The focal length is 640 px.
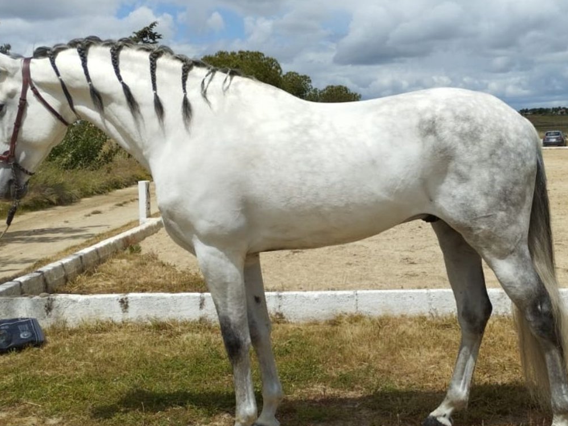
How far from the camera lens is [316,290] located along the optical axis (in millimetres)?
7141

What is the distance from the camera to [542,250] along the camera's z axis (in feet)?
12.3

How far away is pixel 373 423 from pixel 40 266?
648 centimetres

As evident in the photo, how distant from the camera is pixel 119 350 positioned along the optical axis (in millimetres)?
5618

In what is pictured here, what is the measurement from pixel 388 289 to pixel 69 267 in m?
3.99

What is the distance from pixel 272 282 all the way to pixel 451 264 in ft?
12.6

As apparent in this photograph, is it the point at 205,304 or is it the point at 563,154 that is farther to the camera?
the point at 563,154

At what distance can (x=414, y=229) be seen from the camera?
12.1m

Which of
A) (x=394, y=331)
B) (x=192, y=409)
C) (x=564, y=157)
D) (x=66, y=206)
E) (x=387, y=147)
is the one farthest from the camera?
(x=564, y=157)

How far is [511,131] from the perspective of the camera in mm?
3602

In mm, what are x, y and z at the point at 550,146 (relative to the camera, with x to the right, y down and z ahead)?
(19415, -4844, 46825)

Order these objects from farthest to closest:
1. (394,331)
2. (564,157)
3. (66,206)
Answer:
(564,157)
(66,206)
(394,331)

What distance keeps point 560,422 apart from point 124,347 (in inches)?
143

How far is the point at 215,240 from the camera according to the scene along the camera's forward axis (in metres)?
3.62

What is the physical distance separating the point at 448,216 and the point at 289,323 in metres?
3.10

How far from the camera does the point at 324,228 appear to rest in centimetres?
366

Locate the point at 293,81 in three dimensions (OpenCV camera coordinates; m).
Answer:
(0.87, -12.23, 59.83)

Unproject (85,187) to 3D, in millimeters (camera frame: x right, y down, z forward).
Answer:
(-6284, -809, 20385)

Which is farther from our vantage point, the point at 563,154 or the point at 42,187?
the point at 563,154

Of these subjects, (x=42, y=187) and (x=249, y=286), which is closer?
(x=249, y=286)

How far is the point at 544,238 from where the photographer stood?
3.77 metres

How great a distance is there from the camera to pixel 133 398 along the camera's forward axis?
4.67m

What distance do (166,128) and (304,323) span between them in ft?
10.2
